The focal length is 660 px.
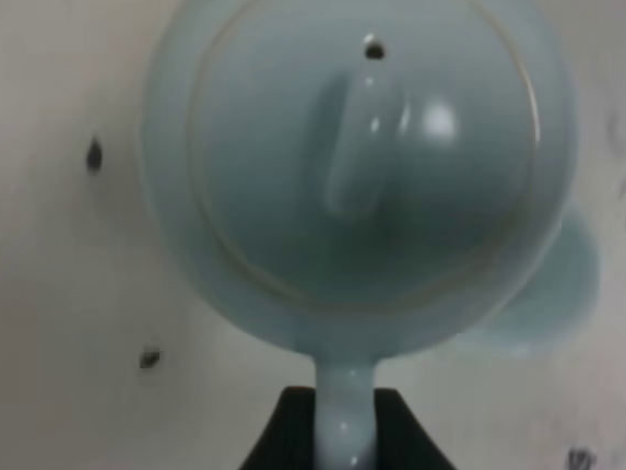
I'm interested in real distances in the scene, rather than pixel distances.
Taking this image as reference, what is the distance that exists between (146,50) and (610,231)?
0.202 metres

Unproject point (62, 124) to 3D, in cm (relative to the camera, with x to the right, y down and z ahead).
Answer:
(-10.9, -4.8, 29.3)

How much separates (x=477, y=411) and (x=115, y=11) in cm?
22.5

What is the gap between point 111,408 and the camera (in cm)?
28.3

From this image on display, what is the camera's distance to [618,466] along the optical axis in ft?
0.811

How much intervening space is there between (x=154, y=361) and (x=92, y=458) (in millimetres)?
49

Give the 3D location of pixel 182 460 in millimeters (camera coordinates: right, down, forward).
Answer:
(-54, 94, 277)

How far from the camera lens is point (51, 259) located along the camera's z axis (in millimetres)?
290

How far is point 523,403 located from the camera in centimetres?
25.5

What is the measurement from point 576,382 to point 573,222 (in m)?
0.060

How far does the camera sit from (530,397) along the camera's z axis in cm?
25.5

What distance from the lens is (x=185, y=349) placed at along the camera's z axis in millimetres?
279

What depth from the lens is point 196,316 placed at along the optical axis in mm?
278

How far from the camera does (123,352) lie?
0.283 metres
